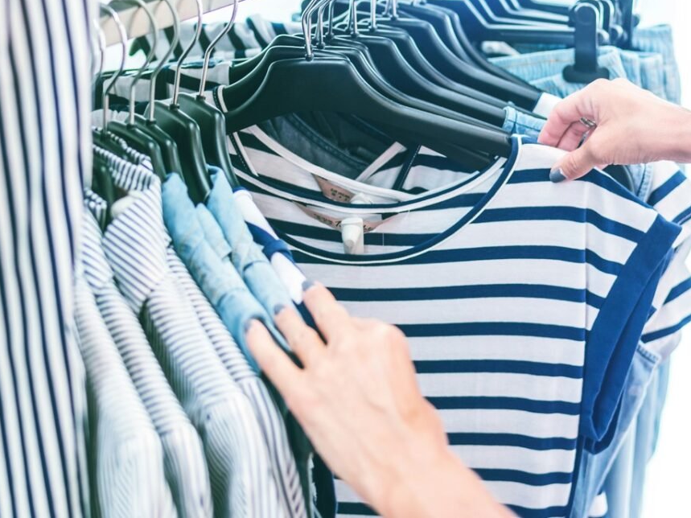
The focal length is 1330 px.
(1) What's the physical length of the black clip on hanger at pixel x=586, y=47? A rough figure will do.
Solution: 0.1 m
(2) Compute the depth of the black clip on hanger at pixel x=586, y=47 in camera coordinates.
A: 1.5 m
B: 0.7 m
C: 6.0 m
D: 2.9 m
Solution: A: 1.5 m
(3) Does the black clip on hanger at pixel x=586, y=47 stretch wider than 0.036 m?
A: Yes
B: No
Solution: B: No
